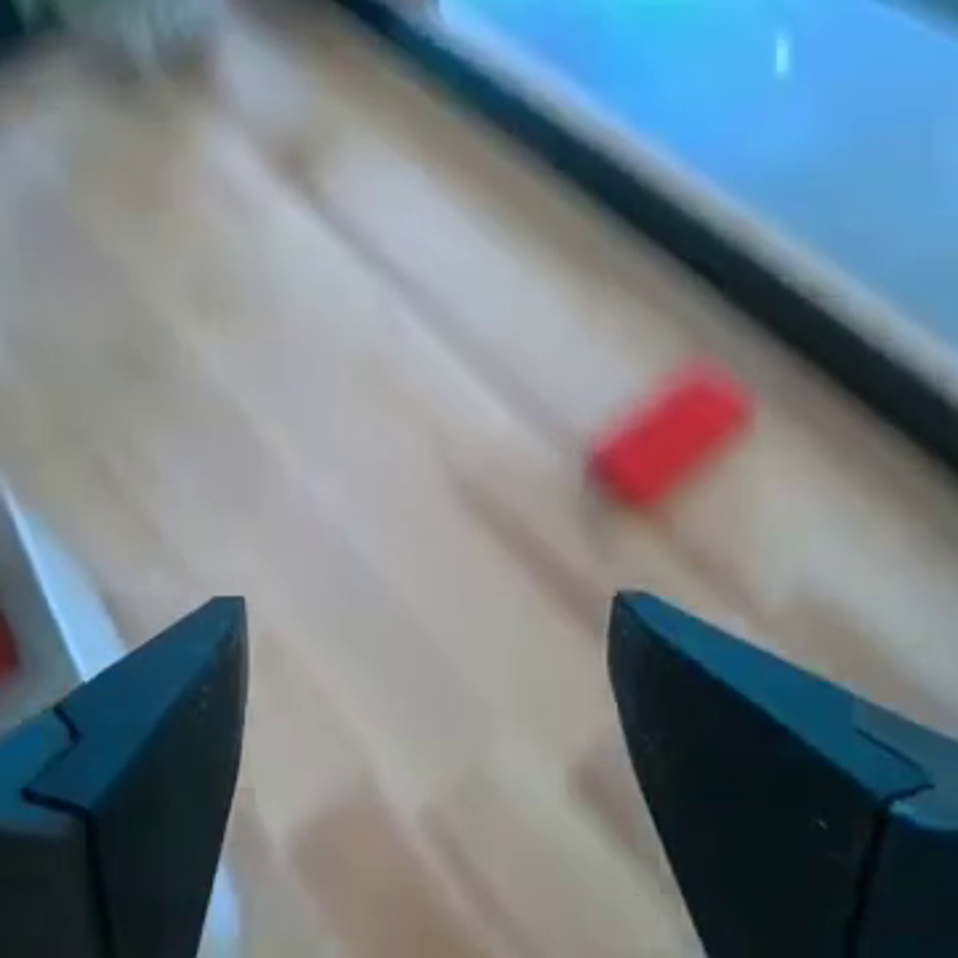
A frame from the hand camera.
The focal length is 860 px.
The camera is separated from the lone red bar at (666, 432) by 33.3 cm.
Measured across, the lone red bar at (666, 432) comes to 3.5 cm.
